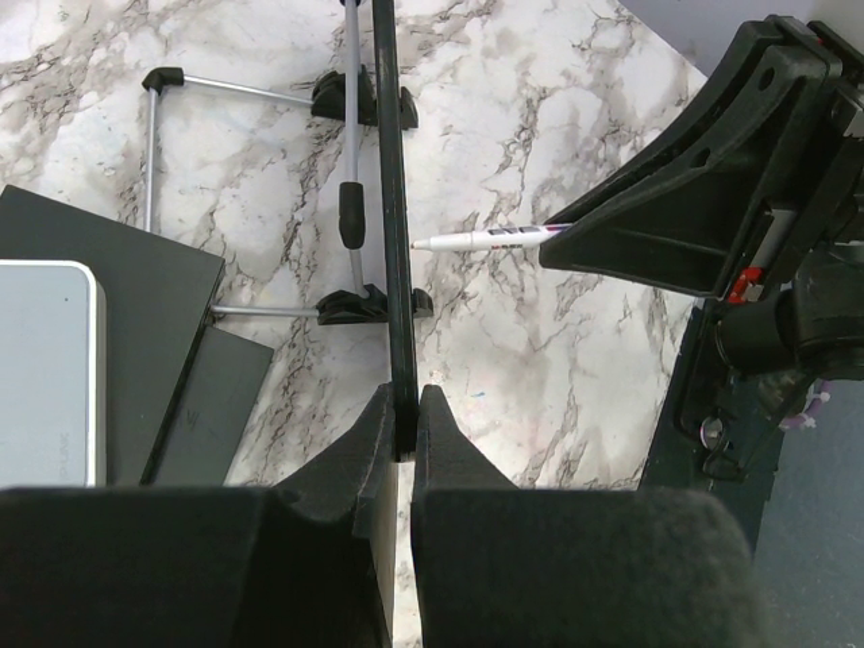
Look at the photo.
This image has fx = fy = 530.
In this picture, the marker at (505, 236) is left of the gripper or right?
right

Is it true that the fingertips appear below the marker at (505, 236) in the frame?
yes

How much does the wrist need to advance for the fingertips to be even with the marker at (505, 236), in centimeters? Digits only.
11.5

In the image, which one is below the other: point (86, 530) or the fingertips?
point (86, 530)

